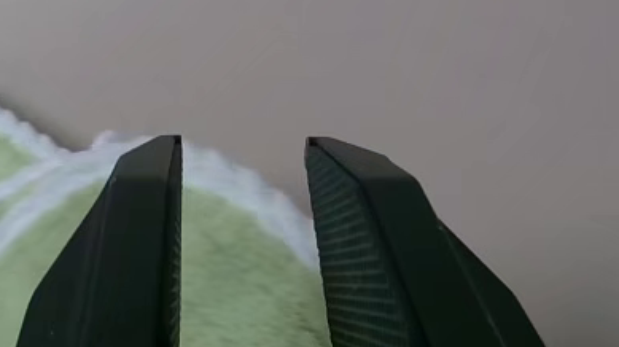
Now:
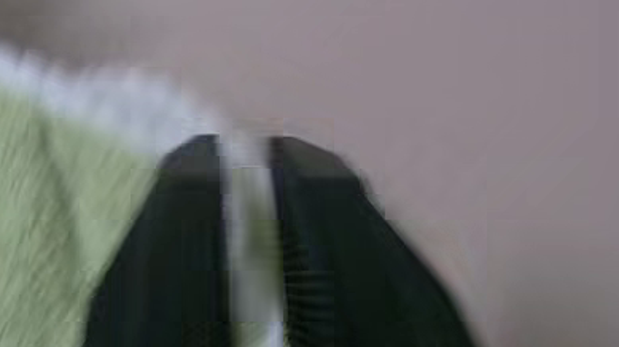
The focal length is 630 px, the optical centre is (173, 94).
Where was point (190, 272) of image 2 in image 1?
on the gripper
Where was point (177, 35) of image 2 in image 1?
[174, 91]
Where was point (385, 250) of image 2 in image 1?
on the gripper
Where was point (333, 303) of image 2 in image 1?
on the gripper
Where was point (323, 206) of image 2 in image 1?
on the gripper
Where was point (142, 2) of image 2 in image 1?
[138, 48]
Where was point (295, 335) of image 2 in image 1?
on the gripper
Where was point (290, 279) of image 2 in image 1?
on the gripper
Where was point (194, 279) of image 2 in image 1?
on the gripper
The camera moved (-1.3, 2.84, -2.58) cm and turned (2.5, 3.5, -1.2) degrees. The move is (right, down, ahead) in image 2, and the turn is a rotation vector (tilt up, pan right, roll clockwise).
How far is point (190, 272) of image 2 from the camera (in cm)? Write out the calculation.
Same point in image 1: it moves with the camera, so can't triangulate
Depth: about 6.7 cm
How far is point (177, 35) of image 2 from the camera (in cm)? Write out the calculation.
Same point in image 1: (174, 91)
Lens distortion: small
Corrected for the turn = (174, 91) rotated by (-2.5, -3.5, 1.2) degrees = (135, 118)
Parallax in y = 118 - 35 = 83 px
Pixels from centre = 118 - 94 = 24 px
Depth = (focal length * move down - pixels from centre * move ahead) / parallax = (630 * 2.84 - 24 * (-2.58)) / 83 = (1789.2 - (-61.92)) / 83 = 1851.12 / 83 = 22.3 cm
